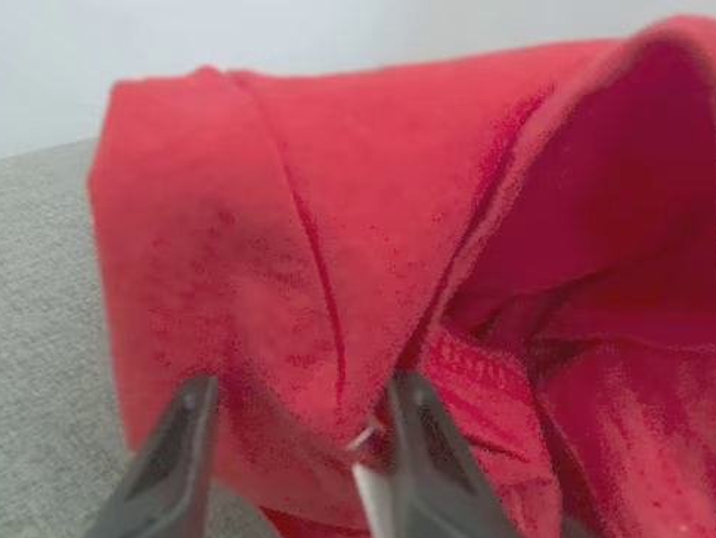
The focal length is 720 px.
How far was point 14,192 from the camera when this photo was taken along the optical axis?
0.22 meters

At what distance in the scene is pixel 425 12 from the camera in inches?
25.53

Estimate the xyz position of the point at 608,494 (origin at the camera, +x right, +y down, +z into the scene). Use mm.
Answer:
(47, 42, 132)

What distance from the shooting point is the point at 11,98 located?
0.43 m

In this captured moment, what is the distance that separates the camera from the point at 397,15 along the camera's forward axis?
628 mm

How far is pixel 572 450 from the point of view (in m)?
0.14

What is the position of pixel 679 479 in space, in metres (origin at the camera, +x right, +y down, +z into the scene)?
(0.058, 0.038, 0.128)

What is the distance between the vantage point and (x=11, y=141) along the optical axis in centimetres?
43.5

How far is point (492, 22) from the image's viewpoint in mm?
718

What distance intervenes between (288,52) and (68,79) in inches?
6.99

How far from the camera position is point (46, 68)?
43.4 cm

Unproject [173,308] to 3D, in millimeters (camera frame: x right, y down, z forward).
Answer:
(-29, 6, 111)

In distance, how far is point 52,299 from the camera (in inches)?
6.90
